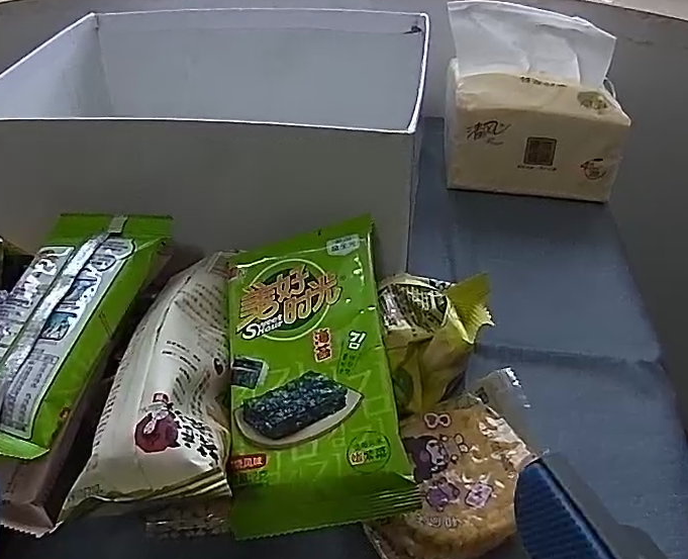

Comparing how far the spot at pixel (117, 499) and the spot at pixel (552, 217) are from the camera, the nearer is the spot at pixel (117, 499).
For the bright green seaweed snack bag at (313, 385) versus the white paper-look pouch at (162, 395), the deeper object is the bright green seaweed snack bag.
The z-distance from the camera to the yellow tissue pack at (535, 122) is 0.42 m.
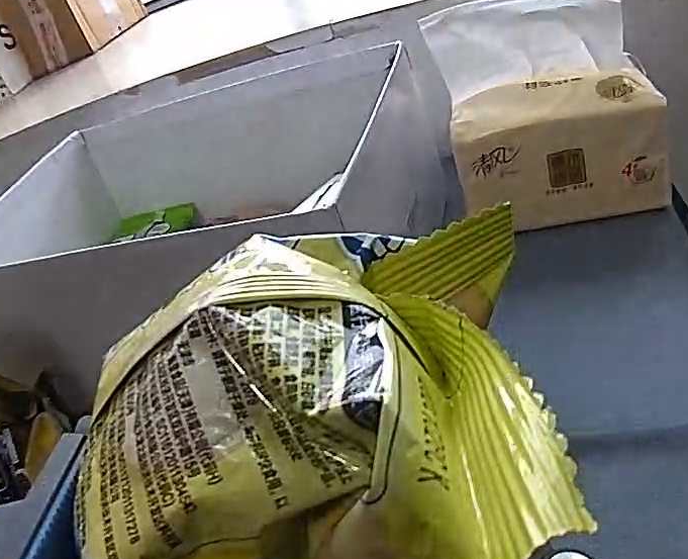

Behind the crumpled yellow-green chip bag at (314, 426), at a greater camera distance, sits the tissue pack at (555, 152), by 0.26 m.
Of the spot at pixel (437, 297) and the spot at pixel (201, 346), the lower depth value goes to the spot at pixel (201, 346).
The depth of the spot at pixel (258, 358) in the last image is 0.09 m.
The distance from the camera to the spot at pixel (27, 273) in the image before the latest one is 0.30 m.
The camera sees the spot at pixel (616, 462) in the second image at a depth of 0.24 m.
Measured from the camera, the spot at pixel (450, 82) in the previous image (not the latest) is 0.46 m away.
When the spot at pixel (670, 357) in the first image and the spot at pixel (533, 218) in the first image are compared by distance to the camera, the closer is the spot at pixel (533, 218) in the first image.
